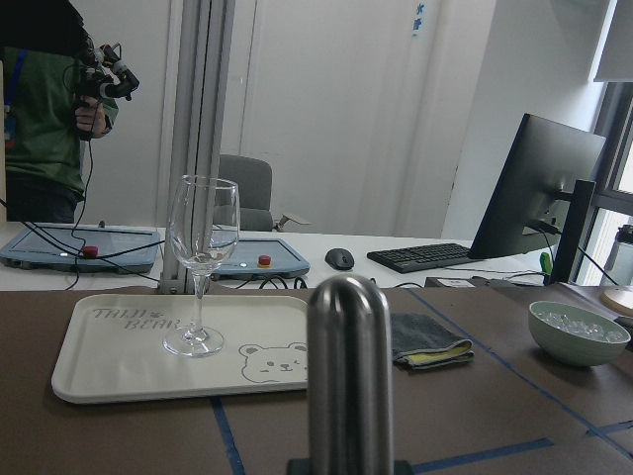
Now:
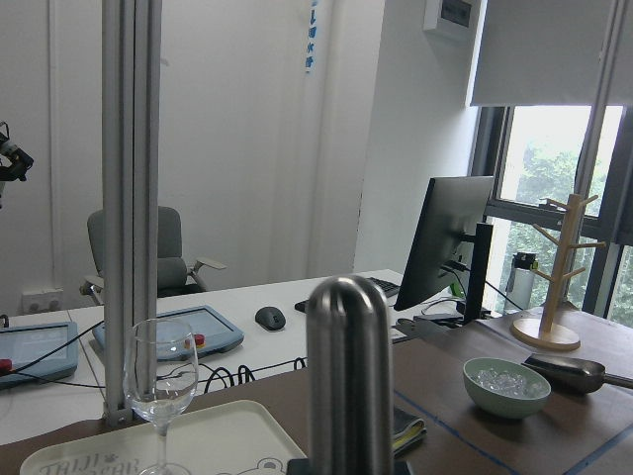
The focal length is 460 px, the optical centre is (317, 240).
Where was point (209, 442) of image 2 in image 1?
[248, 321]
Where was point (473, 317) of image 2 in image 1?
[557, 279]
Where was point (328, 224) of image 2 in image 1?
[419, 195]
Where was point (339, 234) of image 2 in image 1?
[429, 206]
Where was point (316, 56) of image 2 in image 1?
[426, 18]
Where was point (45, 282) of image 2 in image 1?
[148, 220]
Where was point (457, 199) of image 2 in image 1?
[555, 148]
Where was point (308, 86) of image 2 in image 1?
[414, 51]
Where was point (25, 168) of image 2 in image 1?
[130, 89]
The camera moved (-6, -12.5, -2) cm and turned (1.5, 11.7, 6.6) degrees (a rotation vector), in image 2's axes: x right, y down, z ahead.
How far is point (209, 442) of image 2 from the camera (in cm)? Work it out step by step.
Same point in image 1: (248, 321)
Lens distortion: small
With the camera's turn undone = (248, 321) rotated by (-1.5, -11.7, -6.6) degrees = (158, 351)
Shift in y = 351 − 442 = -91 px
Pixels from centre = 351 − 240 = 111 px
Depth = (focal length × move down − pixels from centre × move ahead) / shift = (460 × (-12.5) − 111 × (-2)) / (-91) = (-5750 − (-222)) / (-91) = -5528 / (-91) = 60.7 cm
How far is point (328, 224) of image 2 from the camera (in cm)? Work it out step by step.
Same point in image 1: (419, 195)
Lens distortion: small
With the camera's turn undone = (419, 195) rotated by (-1.5, -11.7, -6.6) degrees = (319, 202)
Shift in y = 202 − 224 = -22 px
Pixels from centre = 202 − 240 = -38 px
Depth = (focal length × move down − pixels from centre × move ahead) / shift = (460 × (-12.5) − (-38) × (-2)) / (-22) = (-5750 − 76) / (-22) = -5826 / (-22) = 264.8 cm
